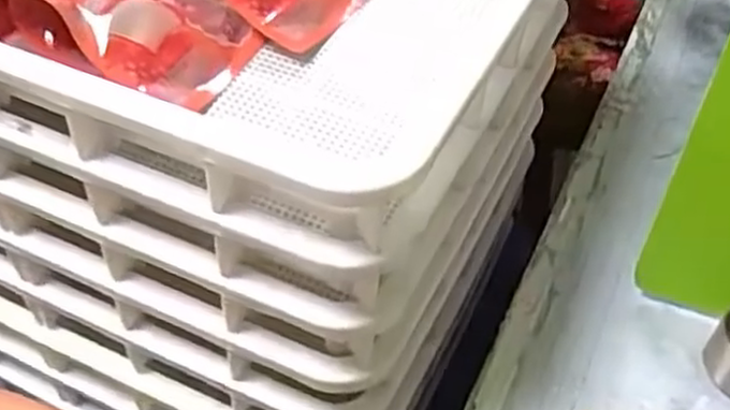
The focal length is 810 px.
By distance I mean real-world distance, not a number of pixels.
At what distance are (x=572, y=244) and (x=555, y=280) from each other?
0.05m

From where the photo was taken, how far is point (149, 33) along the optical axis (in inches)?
20.85

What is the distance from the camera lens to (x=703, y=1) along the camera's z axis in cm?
109.4

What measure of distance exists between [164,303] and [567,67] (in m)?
0.66

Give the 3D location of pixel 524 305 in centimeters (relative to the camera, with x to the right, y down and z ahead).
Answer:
(13.7, 8.6, 70.2)

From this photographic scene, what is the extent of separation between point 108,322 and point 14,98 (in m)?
0.20

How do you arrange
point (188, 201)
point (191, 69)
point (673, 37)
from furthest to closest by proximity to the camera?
1. point (673, 37)
2. point (191, 69)
3. point (188, 201)

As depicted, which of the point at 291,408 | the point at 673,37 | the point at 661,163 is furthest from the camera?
the point at 673,37

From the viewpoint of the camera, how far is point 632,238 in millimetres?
742

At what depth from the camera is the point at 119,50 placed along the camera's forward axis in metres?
0.52

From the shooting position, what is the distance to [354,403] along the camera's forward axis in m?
0.60

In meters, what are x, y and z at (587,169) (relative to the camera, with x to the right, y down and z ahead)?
(0.231, -0.037, 0.840)

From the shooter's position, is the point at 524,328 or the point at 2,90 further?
the point at 524,328

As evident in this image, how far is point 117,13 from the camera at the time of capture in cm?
52.3

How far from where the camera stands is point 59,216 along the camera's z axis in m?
0.57

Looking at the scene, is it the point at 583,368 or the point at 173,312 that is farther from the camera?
the point at 583,368

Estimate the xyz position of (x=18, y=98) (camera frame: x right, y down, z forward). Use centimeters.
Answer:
(-23.4, -7.2, 54.2)

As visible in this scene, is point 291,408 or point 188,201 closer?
point 188,201

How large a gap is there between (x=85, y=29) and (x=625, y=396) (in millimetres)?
481

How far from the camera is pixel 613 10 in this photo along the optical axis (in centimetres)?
117.8

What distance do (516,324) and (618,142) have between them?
289mm

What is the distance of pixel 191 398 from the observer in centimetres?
68.4

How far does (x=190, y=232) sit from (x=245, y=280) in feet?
0.19
